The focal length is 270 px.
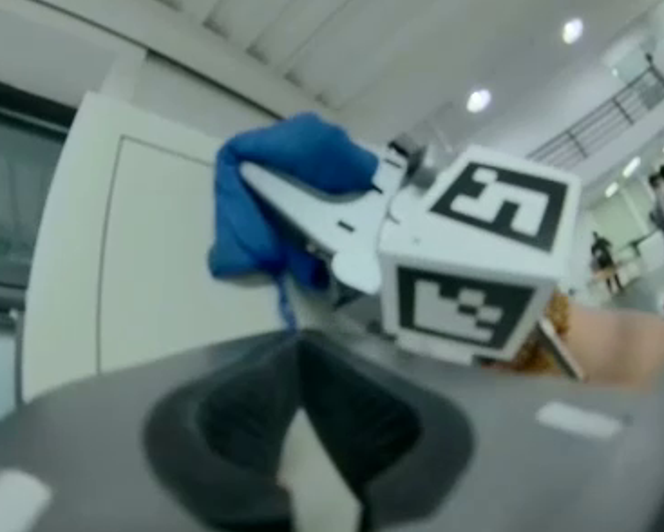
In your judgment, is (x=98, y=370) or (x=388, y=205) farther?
(x=388, y=205)

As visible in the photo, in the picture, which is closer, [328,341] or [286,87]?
[328,341]

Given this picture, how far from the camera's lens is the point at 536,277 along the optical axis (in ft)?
0.280

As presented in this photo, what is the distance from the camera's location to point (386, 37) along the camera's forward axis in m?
1.062

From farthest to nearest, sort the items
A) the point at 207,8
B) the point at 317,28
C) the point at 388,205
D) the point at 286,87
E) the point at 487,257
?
the point at 286,87
the point at 317,28
the point at 207,8
the point at 388,205
the point at 487,257

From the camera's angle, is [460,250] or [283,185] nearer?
[460,250]

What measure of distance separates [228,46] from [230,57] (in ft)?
0.264

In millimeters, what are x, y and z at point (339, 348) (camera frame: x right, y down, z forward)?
(3, 30, 102)

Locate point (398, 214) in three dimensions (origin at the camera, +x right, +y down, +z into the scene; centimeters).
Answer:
(3.4, -2.5, 13.5)

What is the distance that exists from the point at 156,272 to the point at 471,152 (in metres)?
0.178

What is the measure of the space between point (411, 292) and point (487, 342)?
0.047 meters

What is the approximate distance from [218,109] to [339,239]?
1.068m

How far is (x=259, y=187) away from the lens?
166mm

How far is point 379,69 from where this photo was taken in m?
1.256

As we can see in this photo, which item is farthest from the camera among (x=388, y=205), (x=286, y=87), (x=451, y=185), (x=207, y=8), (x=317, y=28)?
(x=286, y=87)

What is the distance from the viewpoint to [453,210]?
108 millimetres

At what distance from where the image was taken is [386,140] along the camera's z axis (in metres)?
1.452

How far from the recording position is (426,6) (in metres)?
0.930

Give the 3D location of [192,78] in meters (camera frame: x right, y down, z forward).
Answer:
(-0.552, -0.728, 0.822)

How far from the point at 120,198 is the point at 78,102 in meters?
1.069

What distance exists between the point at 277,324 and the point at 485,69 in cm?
154.3

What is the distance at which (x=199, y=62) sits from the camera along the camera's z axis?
782mm

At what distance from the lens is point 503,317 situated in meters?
0.106
